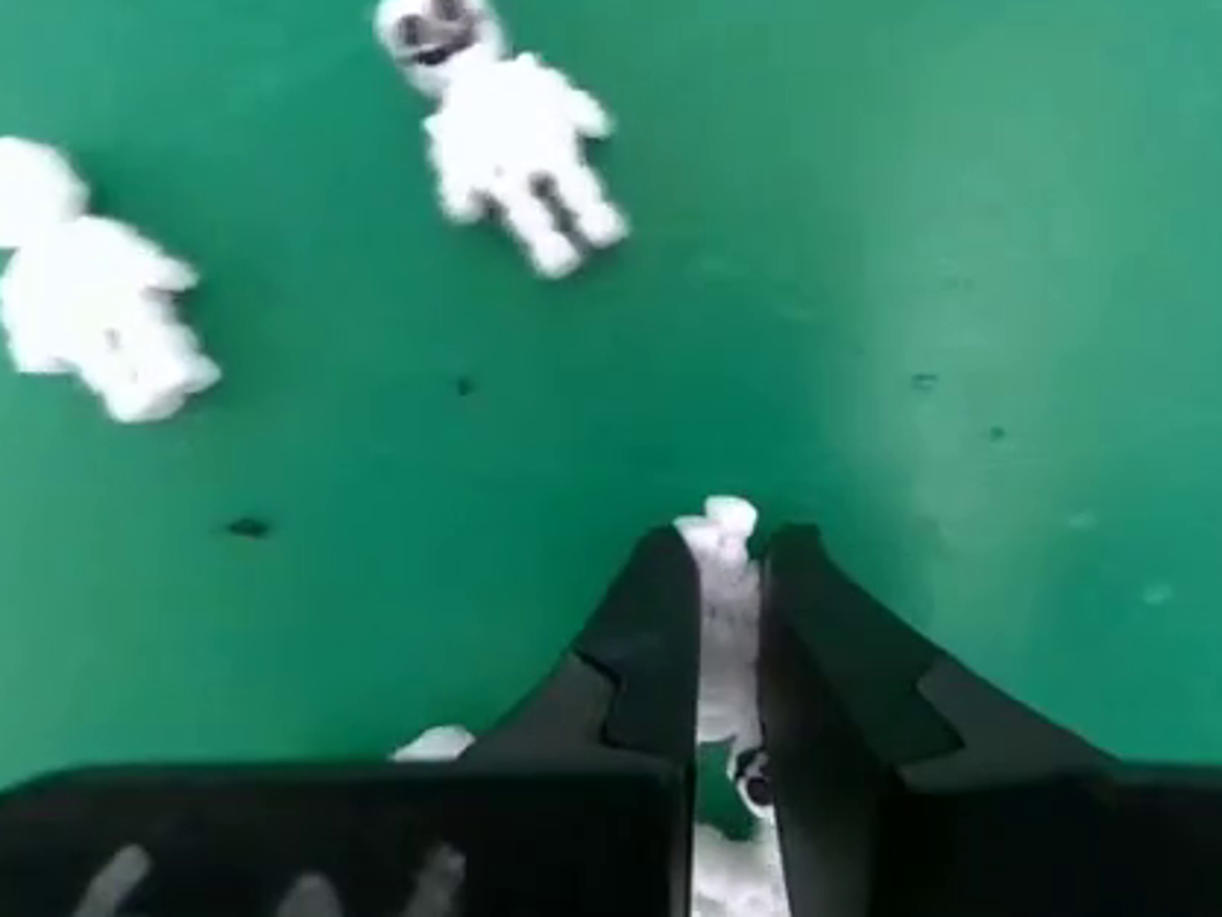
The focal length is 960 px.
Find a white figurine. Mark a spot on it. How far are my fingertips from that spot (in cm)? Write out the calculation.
Where the fingertips would meet: at (725, 574), depth ≈ 10.9 cm
White figurine: at (86, 288), depth ≈ 10.1 cm
Forward = object depth − fingertip depth = 10.1 − 10.9 = -0.8 cm
Right of the fingertips ≈ -6.8 cm
Down from the fingertips ≈ -3.2 cm
Straight-line distance = √(forward² + right² + down²) = √((-0.8)² + (-6.8)² + (-3.2)²) = 7.6 cm
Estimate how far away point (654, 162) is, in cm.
10.4
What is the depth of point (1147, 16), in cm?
10.4
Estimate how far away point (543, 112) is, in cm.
10.1
